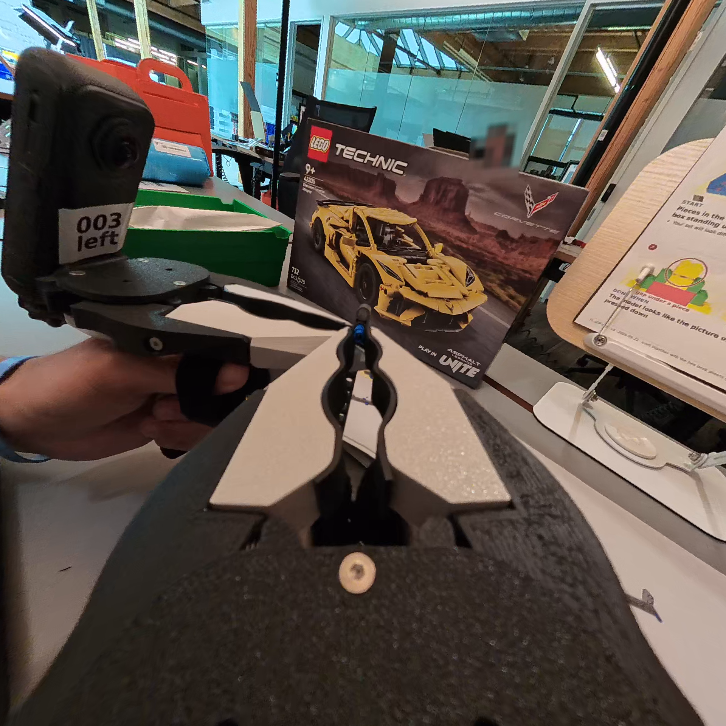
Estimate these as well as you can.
Input: Between point column 338, row 79 and point column 615, row 260, which is at greater depth?
Output: Point column 338, row 79.
Input: Would point column 98, row 529 be farther from the viewpoint than point column 509, row 275? Yes or no?
Output: No.
Input: Can you tell how far point column 311, row 290 is from the camera? Measure in centimetres.
Output: About 54.5 centimetres.
Input: If I'm looking through this camera, how far away is point column 262, row 349? Measure in centimetres.
Output: About 13.8 centimetres.
Input: Estimate how far point column 98, row 529 lies from point column 338, row 79 in the physical scene. Measure in centimetres.
Output: About 650.2 centimetres.
Input: I'm wondering how far point column 681, row 125 is from point column 262, row 349. Measure in centimetres.
Output: About 409.8 centimetres.
Input: Work out how far point column 681, row 125 is from the camera's viewpoint. Measure in centimetres.
Output: About 252.8 centimetres.
